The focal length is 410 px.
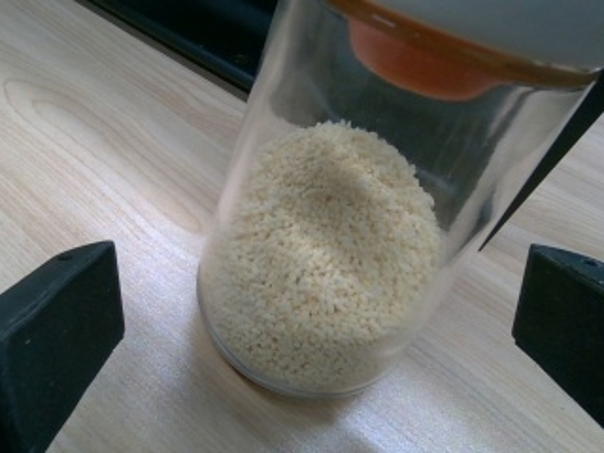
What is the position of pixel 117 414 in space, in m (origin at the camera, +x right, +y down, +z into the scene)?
(-0.029, 0.030, 0.064)

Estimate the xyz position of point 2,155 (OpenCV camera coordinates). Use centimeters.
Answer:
(-7.0, -1.7, 9.2)

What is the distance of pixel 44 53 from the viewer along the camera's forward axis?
126 millimetres

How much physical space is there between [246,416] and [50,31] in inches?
5.59

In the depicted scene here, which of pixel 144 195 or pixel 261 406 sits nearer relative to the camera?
pixel 261 406

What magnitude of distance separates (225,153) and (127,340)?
0.061m

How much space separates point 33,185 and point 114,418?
5.6 cm

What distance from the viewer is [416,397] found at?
81 mm

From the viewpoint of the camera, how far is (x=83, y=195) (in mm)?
91

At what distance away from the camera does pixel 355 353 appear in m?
0.061

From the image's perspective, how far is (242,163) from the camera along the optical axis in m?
0.061

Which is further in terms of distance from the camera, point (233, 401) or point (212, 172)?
point (212, 172)

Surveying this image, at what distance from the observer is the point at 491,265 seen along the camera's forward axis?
4.55 inches

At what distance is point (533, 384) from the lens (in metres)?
0.092

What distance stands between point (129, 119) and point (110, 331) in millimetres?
79

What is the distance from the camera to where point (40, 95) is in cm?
11.1

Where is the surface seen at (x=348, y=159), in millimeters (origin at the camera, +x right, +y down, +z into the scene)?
(6, -9, 53)

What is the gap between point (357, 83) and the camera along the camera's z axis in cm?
4.7

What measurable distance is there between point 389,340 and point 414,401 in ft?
0.087

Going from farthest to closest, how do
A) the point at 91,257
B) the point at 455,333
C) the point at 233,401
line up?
1. the point at 455,333
2. the point at 233,401
3. the point at 91,257

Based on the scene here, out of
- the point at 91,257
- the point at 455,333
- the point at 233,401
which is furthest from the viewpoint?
the point at 455,333

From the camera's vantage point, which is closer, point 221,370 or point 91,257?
point 91,257

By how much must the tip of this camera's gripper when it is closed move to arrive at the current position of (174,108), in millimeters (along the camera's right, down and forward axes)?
(-42, -43, 12)

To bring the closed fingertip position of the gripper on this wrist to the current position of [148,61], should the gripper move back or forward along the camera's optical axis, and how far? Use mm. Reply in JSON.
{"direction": "forward", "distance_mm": 27}

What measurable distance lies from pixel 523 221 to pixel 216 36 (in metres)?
0.126

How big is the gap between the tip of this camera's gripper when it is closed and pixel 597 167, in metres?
0.144

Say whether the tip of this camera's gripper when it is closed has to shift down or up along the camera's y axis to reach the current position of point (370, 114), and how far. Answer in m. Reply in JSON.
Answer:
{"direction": "up", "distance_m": 0.020}
